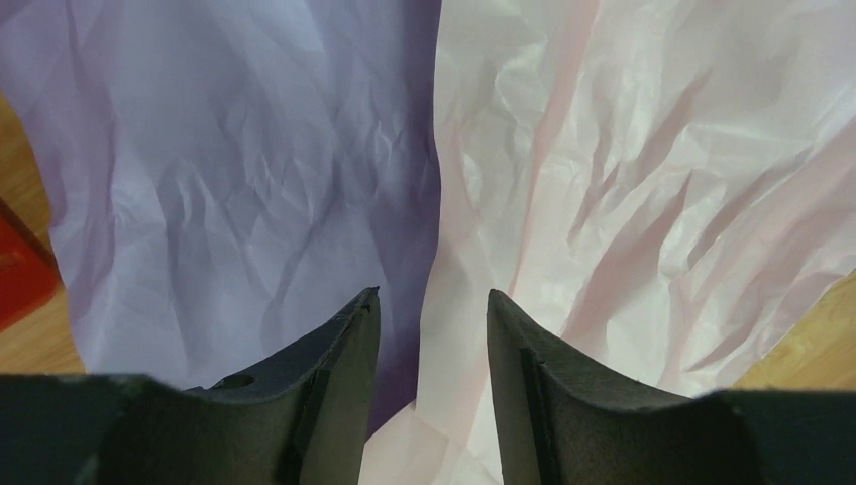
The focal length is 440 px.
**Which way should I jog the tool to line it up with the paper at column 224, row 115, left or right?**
left

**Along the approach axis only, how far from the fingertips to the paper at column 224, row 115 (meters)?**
~0.044 m

